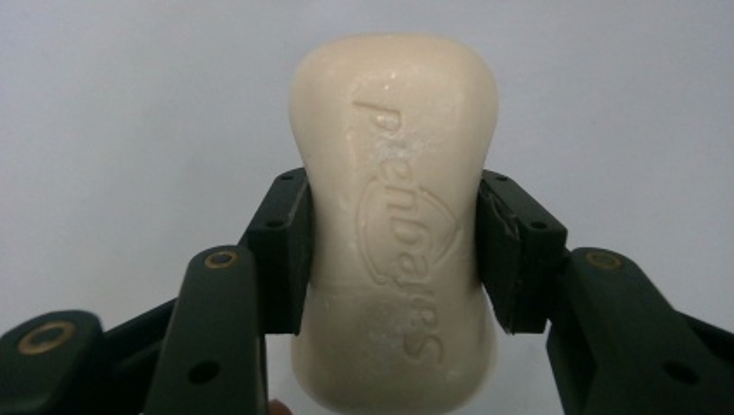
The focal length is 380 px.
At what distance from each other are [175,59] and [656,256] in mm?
227

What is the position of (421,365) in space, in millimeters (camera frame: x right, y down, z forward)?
(11, 31, 74)

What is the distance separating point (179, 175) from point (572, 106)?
0.175m

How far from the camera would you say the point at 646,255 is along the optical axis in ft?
0.521

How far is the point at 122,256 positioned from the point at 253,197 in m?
0.061

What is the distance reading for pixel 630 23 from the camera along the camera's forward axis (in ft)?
0.555

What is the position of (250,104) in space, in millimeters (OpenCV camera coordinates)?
(-52, -46, 165)

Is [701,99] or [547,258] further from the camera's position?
[701,99]

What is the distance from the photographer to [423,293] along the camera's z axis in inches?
2.92

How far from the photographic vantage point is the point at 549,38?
16.8 cm

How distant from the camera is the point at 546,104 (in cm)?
16.6

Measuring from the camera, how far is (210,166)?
16.3cm

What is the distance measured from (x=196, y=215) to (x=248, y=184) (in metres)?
0.026

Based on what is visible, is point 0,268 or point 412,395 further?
point 0,268

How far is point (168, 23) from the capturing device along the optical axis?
169mm

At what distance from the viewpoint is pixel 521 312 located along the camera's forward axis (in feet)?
0.241
